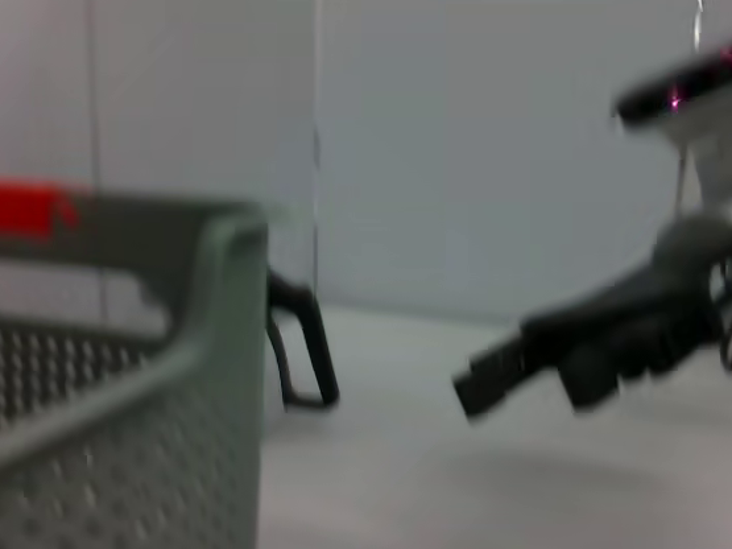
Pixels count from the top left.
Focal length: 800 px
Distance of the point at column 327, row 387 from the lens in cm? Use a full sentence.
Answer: Along the camera's viewing axis, the point at column 327, row 387 is 55.3 cm out.
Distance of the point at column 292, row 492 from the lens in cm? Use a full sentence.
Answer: Along the camera's viewing axis, the point at column 292, row 492 is 48.1 cm out.
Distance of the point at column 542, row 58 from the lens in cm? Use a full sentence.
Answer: Along the camera's viewing axis, the point at column 542, row 58 is 83.2 cm out.
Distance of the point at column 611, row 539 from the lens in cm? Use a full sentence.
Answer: Along the camera's viewing axis, the point at column 611, row 539 is 43.8 cm out.
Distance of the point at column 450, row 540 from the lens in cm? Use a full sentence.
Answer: Along the camera's viewing axis, the point at column 450, row 540 is 43.3 cm out.
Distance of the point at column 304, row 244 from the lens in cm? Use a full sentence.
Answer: Along the camera's viewing axis, the point at column 304, row 244 is 93.1 cm out.
